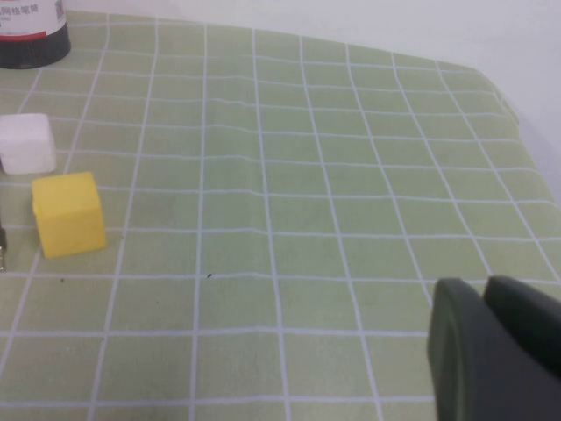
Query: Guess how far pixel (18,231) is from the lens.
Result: roughly 0.336 m
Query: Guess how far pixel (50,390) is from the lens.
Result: roughly 0.263 m
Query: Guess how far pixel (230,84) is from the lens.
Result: roughly 0.508 m
